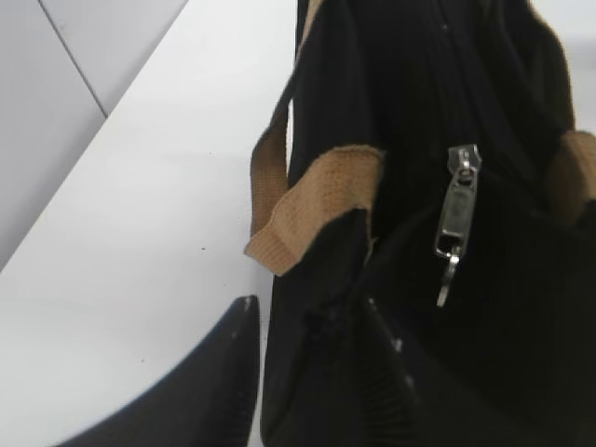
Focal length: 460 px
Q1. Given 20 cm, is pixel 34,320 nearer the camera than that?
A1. nope

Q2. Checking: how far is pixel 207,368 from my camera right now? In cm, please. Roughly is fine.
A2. 8 cm

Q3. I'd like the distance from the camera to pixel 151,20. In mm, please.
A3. 538 mm

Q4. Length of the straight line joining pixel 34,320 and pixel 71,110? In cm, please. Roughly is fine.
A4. 21 cm

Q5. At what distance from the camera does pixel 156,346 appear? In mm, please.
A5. 284 mm

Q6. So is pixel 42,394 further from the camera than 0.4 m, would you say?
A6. nope

